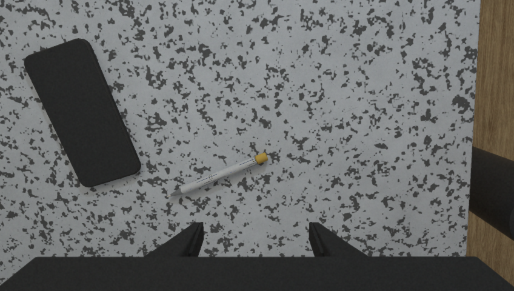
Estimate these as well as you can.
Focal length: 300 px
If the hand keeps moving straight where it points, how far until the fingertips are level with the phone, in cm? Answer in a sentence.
Depth-wise, along the approach, the phone lies in front of the fingers by 21.3 cm.
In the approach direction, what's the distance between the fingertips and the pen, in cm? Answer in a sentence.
Along the gripper's pointing direction, the pen lies ahead of the fingertips by 21.1 cm.
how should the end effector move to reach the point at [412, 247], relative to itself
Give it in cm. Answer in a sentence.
In gripper coordinates, the offset from the fingertips to the point at [412, 247] is 19.5 cm to the right, 14.0 cm down and 21.9 cm forward.
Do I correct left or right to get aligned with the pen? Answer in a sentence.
To center on the pen, the arm must translate left.
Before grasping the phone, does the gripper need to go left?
yep
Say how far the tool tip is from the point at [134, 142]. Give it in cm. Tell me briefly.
Distance from the fingertips to the point at [134, 142]: 26.3 cm.
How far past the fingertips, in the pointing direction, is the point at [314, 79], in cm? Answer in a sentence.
Measured along the approach axis, the fingertips are short of the point at [314, 79] by 21.6 cm.
